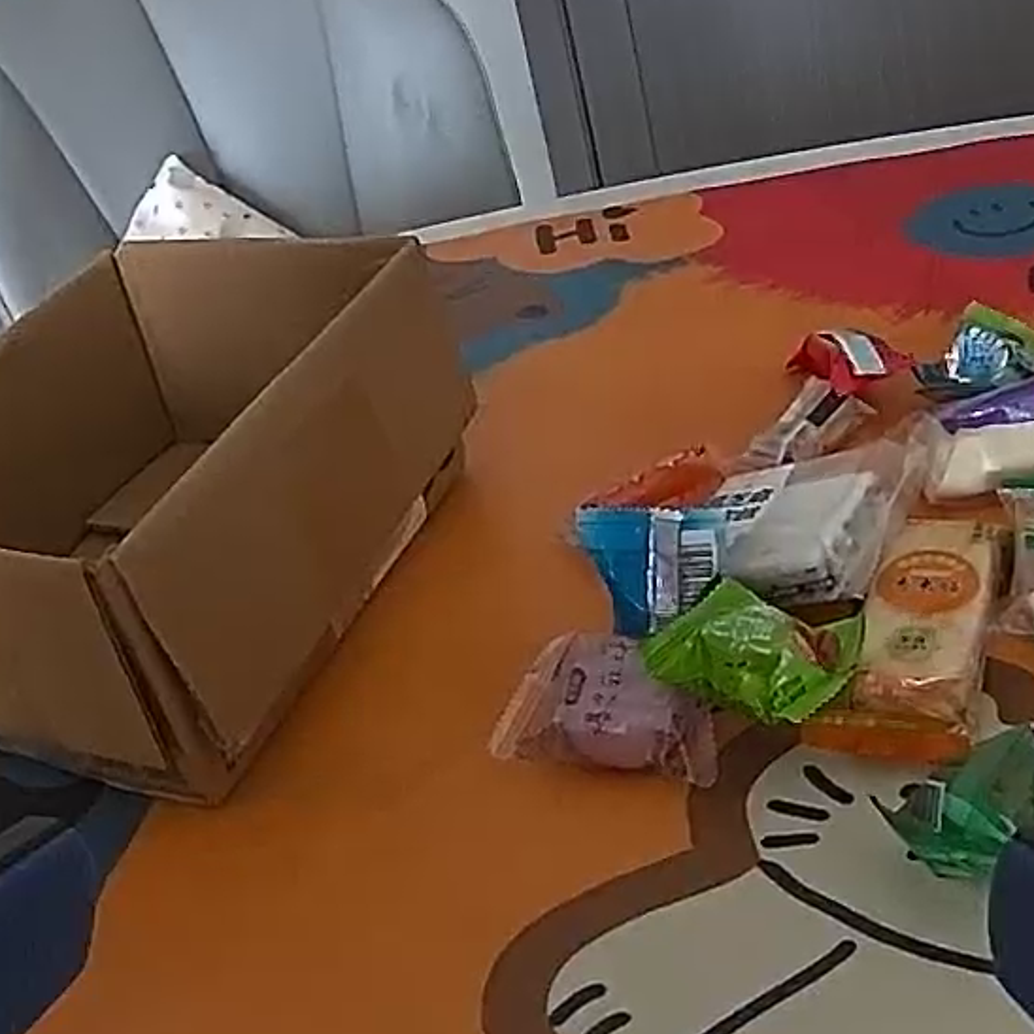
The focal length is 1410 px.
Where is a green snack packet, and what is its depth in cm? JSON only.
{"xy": [729, 651], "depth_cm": 38.6}
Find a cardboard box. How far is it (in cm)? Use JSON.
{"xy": [119, 617], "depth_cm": 38.8}
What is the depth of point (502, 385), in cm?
62.9
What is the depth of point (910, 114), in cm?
222.7
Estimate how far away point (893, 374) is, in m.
0.527
